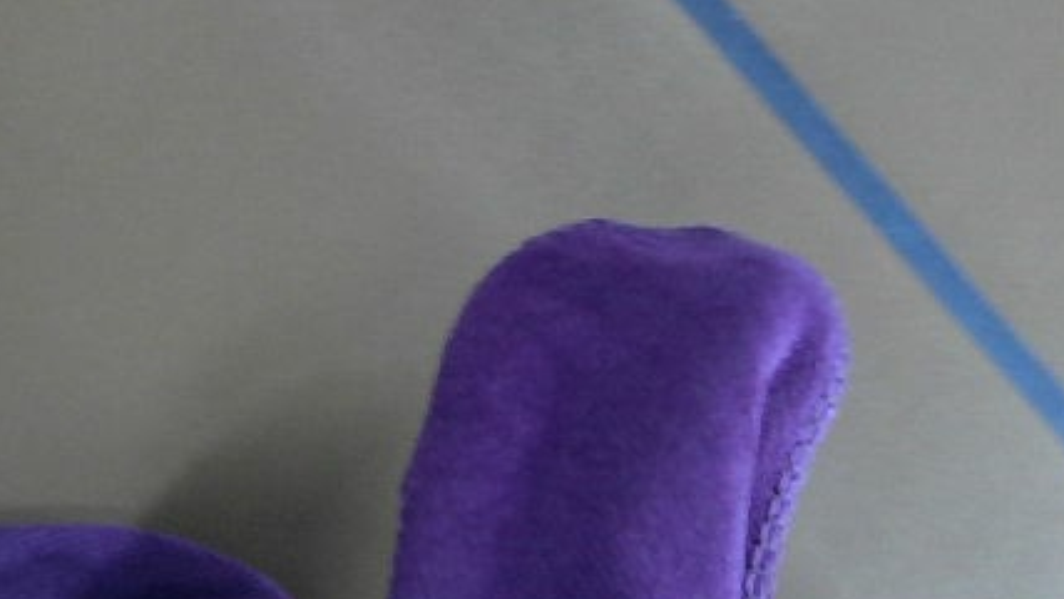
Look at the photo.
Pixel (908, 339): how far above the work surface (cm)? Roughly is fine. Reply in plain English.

Measured up from the work surface, pixel (908, 339) is at 0 cm.

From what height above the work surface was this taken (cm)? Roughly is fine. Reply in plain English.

The camera is 25 cm above the work surface.

